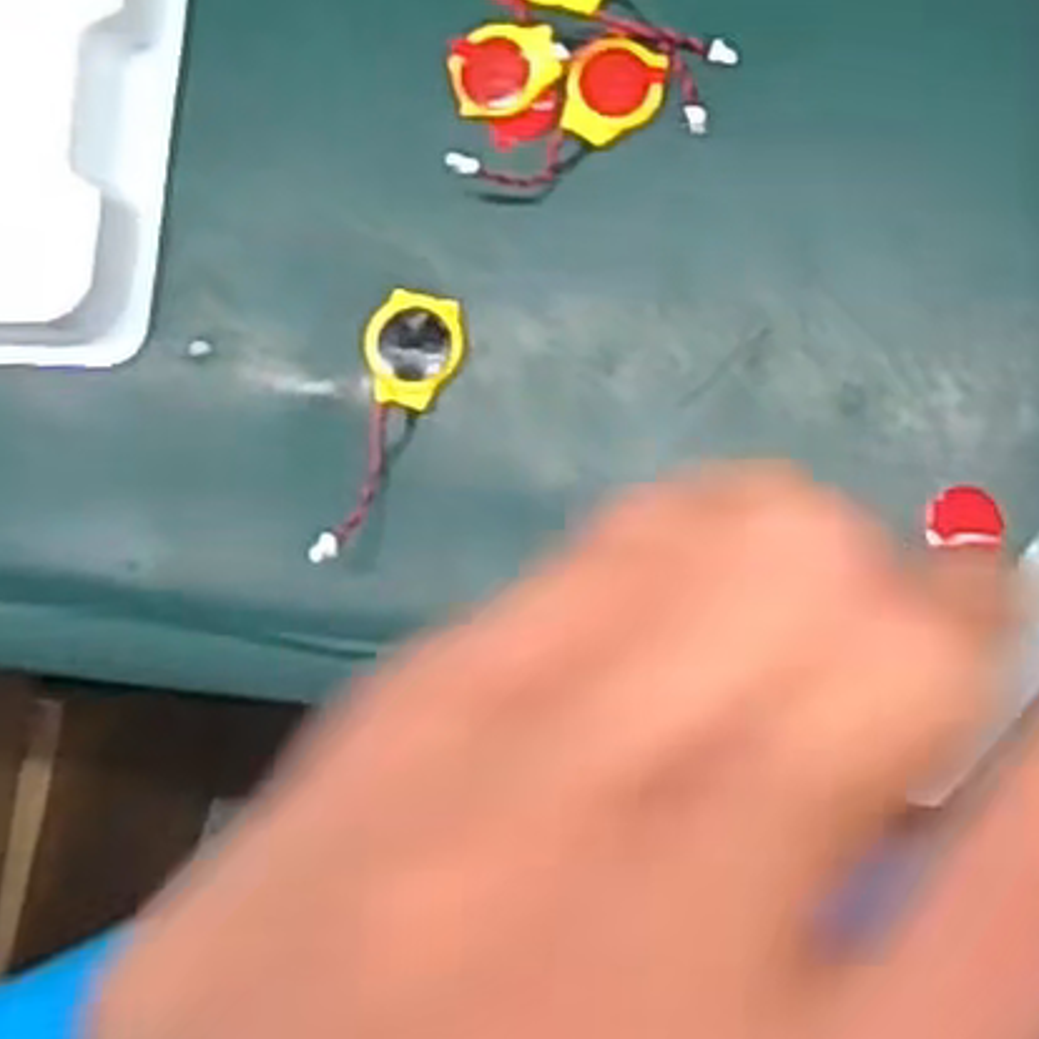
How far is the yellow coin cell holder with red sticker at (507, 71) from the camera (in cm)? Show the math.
Opposite edges: (446, 71), (563, 71)
True span ~ 2.5 cm
Span in pixels = 563 - 446 = 117 px
Focal length ~ 1720 px
Depth = focal length * true span / span in pixels = 1720 * 2.5 / 117 = 36.8 cm
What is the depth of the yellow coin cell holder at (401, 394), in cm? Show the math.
Opposite edges: (403, 288), (335, 561)
True span ~ 5.8 cm
Span in pixels = sqrt((403 - 335)**2 + (561 - 288)**2) = 281 px
Depth = focal length * true span / span in pixels = 1720 * 5.8 / 281 = 35.5 cm
